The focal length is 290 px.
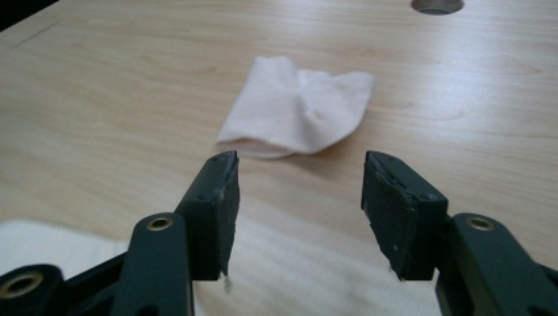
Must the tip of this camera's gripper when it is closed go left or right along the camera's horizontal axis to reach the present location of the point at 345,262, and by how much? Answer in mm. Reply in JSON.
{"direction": "right", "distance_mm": 25}

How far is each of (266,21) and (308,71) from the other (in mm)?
130

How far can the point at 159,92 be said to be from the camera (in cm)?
26.0

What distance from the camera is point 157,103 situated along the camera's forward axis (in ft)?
0.822

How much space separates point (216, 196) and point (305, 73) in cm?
17.3

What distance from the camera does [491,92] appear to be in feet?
0.672

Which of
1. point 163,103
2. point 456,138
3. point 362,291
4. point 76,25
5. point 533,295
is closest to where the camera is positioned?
point 533,295

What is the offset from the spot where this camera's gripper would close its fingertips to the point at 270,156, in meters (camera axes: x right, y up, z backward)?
(-0.014, 0.008, -0.082)

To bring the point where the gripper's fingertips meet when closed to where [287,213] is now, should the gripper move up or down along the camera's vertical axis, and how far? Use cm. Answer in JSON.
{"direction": "down", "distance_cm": 2.6}

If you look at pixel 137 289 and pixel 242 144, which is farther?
pixel 242 144

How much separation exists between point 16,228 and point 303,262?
0.618 feet

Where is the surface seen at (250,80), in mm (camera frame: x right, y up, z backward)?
(-21, 57, -215)

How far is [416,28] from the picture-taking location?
10.64 inches

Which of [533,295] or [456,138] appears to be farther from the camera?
[456,138]

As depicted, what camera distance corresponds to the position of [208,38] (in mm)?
312

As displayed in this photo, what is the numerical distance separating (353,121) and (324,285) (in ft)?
0.303

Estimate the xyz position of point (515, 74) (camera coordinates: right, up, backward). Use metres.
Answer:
(0.178, 0.062, -0.213)

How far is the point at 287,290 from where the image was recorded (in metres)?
0.140

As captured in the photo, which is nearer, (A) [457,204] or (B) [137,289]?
(B) [137,289]

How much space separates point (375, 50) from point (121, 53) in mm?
271

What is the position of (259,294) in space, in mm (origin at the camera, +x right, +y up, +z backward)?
(-9, -67, -141)

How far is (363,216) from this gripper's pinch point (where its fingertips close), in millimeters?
66

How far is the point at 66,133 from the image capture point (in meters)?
0.242

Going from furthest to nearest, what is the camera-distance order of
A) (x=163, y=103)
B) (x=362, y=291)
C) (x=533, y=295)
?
(x=163, y=103)
(x=362, y=291)
(x=533, y=295)

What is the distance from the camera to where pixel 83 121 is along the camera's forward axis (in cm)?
24.9

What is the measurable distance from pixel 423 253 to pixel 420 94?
17.2cm

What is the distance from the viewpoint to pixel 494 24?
0.257 m
